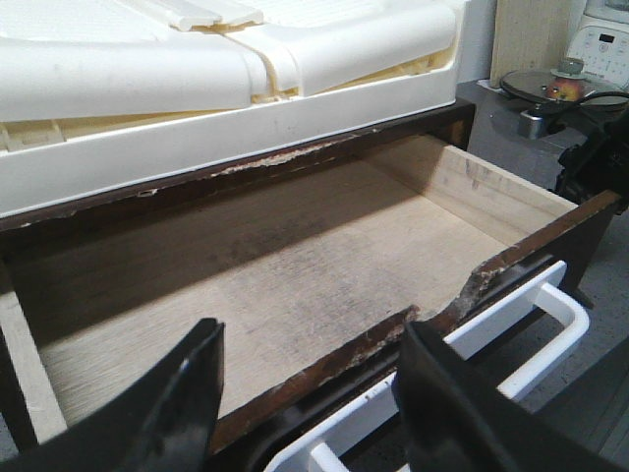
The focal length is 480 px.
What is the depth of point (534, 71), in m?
1.075
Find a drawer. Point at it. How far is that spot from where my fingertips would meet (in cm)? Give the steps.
Where the fingertips would meet: pixel (313, 354), depth ≈ 11.6 cm
Drawer: pixel (307, 258), depth ≈ 34.3 cm
Ahead = object depth − fingertip depth = 34.3 − 11.6 = 22.7 cm
Right of the fingertips ≈ -0.5 cm
Down from the fingertips ≈ -0.3 cm
Total distance = √(ahead² + right² + down²) = √(22.7² + (-0.5)² + (-0.3)²) = 22.7 cm
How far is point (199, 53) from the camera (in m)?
0.239
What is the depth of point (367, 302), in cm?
31.0
